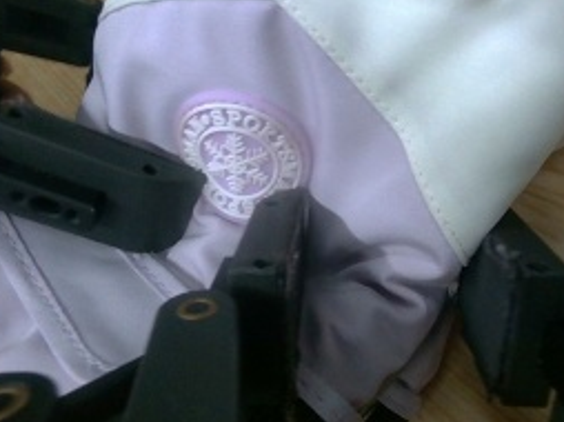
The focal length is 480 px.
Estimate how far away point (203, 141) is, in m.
0.11
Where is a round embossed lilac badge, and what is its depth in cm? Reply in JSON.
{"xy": [240, 143], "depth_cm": 10.2}
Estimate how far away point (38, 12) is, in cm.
12.8
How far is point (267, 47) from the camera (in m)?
0.10
